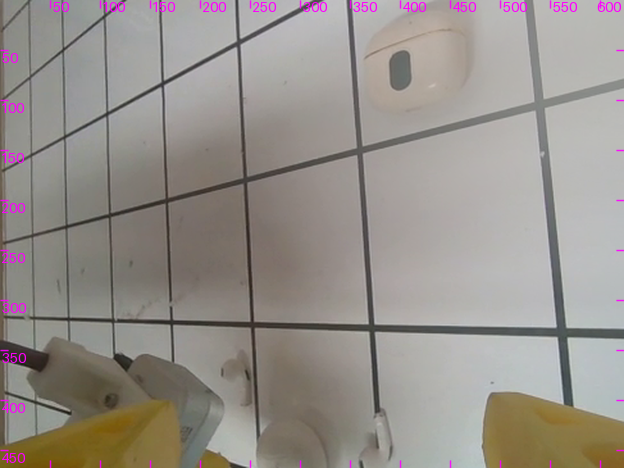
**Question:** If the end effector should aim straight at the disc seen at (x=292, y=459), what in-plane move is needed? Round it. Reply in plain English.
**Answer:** The in-plane displacement between the gripper axis and the disc seen at (x=292, y=459) amounts to 2 cm left and 18 cm down.

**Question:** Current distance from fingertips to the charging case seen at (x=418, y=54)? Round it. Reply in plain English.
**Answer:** The charging case seen at (x=418, y=54) sits 19 cm from the gripper's fingertips.

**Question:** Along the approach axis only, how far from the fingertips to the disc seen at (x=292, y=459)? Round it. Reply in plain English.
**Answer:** Along the tool axis, the disc seen at (x=292, y=459) sits beyond the tool tip by 14 cm.

